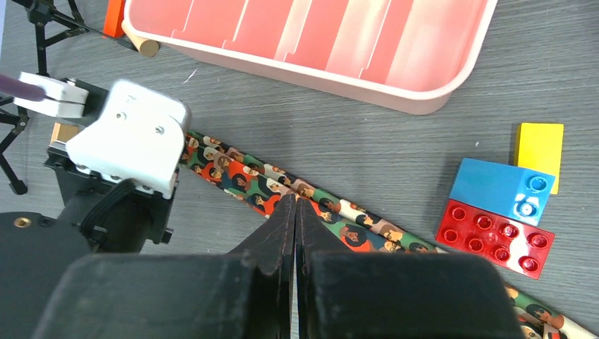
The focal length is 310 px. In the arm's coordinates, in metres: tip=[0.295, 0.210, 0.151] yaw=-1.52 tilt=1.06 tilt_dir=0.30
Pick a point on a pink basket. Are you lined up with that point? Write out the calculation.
Pink basket: pixel (356, 32)
Spot straight below the gripper: (357, 206)
Offset right in the image ≈ 0.002 m
Offset up in the image ≈ 0.162 m
Image right, in the arm's axes = (cos(yaw), sin(yaw)) = (cos(-1.52), sin(-1.52)) = (0.051, -0.999)
Image up, in the arm's axes = (-sin(yaw), cos(yaw)) = (0.999, 0.051)
Move = offset right × image right + offset up × image up = 0.002 × (0.051, -0.999) + 0.162 × (0.999, 0.051) = (0.162, 0.006) m
Target = tip + move = (0.295, 0.210) + (0.162, 0.006) = (0.457, 0.216) m
Length of the move = √(0.162² + 0.006²) = 0.162 m
Lined up (within 0.02 m)? 0.162 ≥ 0.02, so no
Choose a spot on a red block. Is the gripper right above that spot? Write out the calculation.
Red block: pixel (479, 232)
Spot straight below the gripper: (357, 206)
Offset right in the image ≈ 0.090 m
Offset up in the image ≈ -0.018 m
Image right, in the arm's axes = (cos(yaw), sin(yaw)) = (cos(-1.52), sin(-1.52)) = (0.051, -0.999)
Image up, in the arm's axes = (-sin(yaw), cos(yaw)) = (0.999, 0.051)
Move = offset right × image right + offset up × image up = 0.090 × (0.051, -0.999) + (-0.018) × (0.999, 0.051) = (-0.013, -0.091) m
Target = tip + move = (0.295, 0.210) + (-0.013, -0.091) = (0.282, 0.119) m
Length of the move = √((-0.013)² + (-0.091)²) = 0.092 m
Lined up (within 0.02 m)? 0.092 ≥ 0.02, so no
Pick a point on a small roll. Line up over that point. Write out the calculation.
Small roll: pixel (148, 47)
Spot straight below the gripper: (357, 206)
Offset right in the image ≈ -0.252 m
Offset up in the image ≈ 0.192 m
Image right, in the arm's axes = (cos(yaw), sin(yaw)) = (cos(-1.52), sin(-1.52)) = (0.051, -0.999)
Image up, in the arm's axes = (-sin(yaw), cos(yaw)) = (0.999, 0.051)
Move = offset right × image right + offset up × image up = -0.252 × (0.051, -0.999) + 0.192 × (0.999, 0.051) = (0.179, 0.262) m
Target = tip + move = (0.295, 0.210) + (0.179, 0.262) = (0.474, 0.472) m
Length of the move = √(0.179² + 0.262²) = 0.317 m
Lined up already (within 0.02 m)? 0.317 ≥ 0.02, so no
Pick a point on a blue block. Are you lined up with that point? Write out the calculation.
Blue block: pixel (506, 190)
Spot straight below the gripper: (357, 206)
Offset right in the image ≈ 0.105 m
Offset up in the image ≈ 0.010 m
Image right, in the arm's axes = (cos(yaw), sin(yaw)) = (cos(-1.52), sin(-1.52)) = (0.051, -0.999)
Image up, in the arm's axes = (-sin(yaw), cos(yaw)) = (0.999, 0.051)
Move = offset right × image right + offset up × image up = 0.105 × (0.051, -0.999) + 0.010 × (0.999, 0.051) = (0.015, -0.104) m
Target = tip + move = (0.295, 0.210) + (0.015, -0.104) = (0.310, 0.106) m
Length of the move = √(0.015² + (-0.104)²) = 0.105 m
Lined up (within 0.02 m)? 0.105 ≥ 0.02, so no
